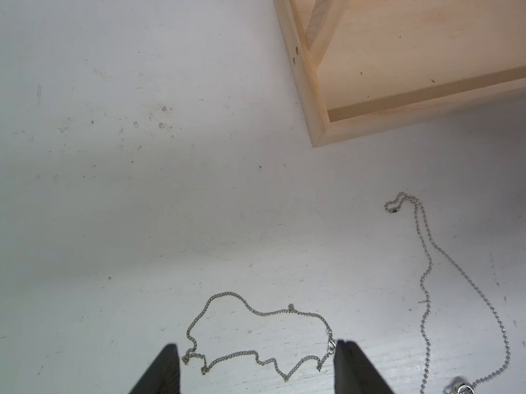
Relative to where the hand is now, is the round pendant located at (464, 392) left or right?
Pretty sure it's right.
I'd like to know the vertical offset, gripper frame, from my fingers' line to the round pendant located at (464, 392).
Go 6.4 inches down.
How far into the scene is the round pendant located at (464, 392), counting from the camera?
It's 9.7 inches away.
